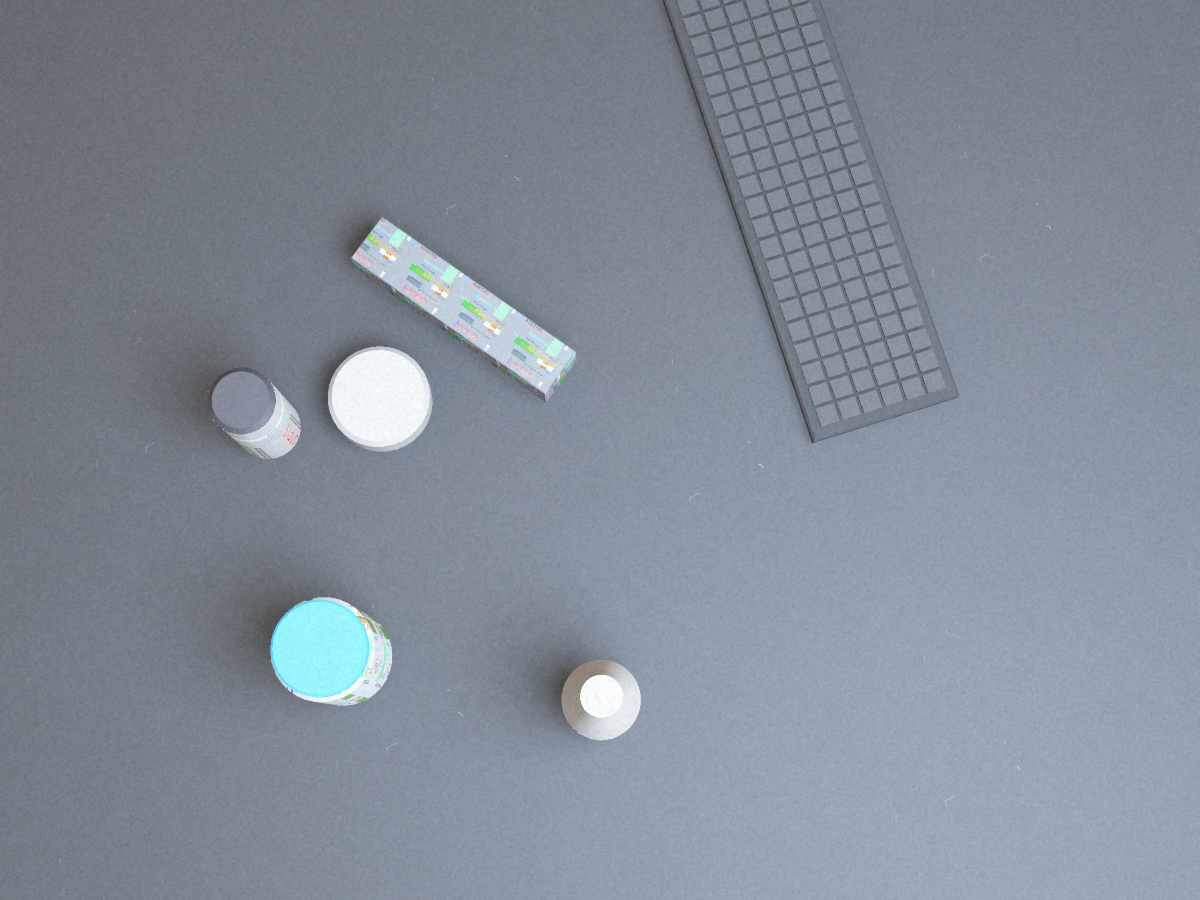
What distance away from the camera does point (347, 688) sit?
141.0 centimetres

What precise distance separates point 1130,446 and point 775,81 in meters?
0.435

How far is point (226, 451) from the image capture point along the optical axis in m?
1.582

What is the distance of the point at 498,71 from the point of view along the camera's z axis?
5.365 ft

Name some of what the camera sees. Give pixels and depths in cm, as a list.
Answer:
- jar [330,652]: 140.4 cm
- can [380,399]: 155.4 cm

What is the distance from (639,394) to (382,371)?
8.59 inches

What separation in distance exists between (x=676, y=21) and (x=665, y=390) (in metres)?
0.325

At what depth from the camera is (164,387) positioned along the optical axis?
1590 mm

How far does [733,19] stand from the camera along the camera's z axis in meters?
1.626

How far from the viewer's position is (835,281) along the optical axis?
1589 mm

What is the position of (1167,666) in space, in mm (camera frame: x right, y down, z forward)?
(472, 180, 1556)

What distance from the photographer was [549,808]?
1536mm

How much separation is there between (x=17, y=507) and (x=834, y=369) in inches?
27.48

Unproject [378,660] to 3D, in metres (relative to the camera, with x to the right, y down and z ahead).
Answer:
(-0.173, 0.164, 1.456)

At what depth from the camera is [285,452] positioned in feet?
5.157
